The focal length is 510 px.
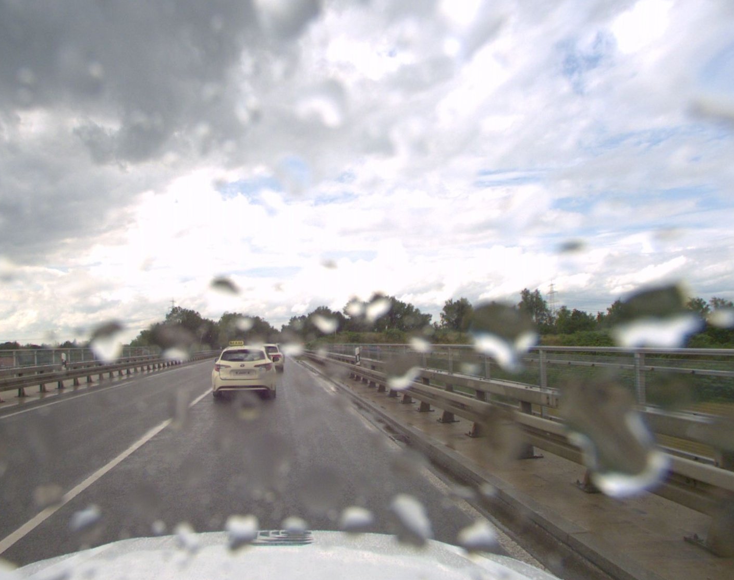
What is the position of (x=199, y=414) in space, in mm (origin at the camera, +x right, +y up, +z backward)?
(-3489, -2573, -9915)

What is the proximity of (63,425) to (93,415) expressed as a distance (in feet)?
3.68

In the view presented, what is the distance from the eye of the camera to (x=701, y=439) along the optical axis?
12.9ft

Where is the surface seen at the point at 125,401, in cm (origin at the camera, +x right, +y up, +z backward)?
(-643, -292, -1233)

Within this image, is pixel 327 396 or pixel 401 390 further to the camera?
pixel 327 396

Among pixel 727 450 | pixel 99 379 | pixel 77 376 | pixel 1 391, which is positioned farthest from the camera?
pixel 99 379

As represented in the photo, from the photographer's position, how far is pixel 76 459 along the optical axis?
19.1 ft

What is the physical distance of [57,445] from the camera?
678 centimetres

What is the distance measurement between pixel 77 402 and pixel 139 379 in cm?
854

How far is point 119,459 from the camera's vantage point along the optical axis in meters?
5.96

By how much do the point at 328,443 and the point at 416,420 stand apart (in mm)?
2332

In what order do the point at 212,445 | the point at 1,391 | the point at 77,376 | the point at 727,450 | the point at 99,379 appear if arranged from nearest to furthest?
the point at 727,450
the point at 212,445
the point at 1,391
the point at 77,376
the point at 99,379

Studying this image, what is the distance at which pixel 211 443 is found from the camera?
7.18m

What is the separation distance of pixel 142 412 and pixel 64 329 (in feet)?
22.8

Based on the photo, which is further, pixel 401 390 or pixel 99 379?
pixel 99 379

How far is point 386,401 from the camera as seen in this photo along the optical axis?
11.9 m

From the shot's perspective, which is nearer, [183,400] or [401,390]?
[401,390]

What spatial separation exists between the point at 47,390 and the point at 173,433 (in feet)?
29.3

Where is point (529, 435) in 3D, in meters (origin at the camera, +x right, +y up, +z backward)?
(1.63, -1.52, -5.61)

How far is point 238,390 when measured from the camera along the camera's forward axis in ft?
41.1

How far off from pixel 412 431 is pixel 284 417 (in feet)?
9.36

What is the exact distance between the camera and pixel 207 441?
719cm

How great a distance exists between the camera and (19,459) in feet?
18.8
